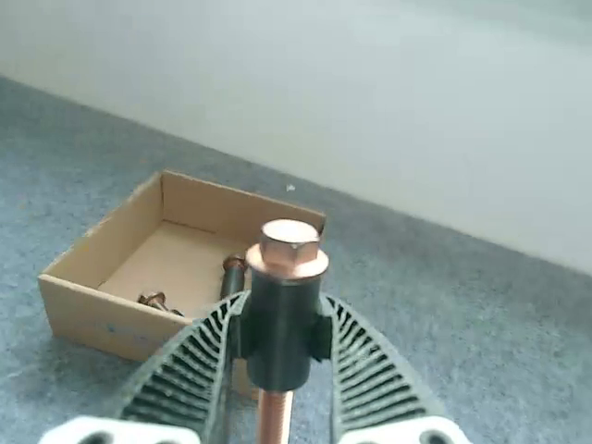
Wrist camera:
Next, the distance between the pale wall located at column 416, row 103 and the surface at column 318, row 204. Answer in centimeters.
Approximately 14.9 centimetres
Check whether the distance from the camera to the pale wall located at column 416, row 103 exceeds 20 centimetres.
Yes
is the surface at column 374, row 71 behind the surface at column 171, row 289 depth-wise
Yes
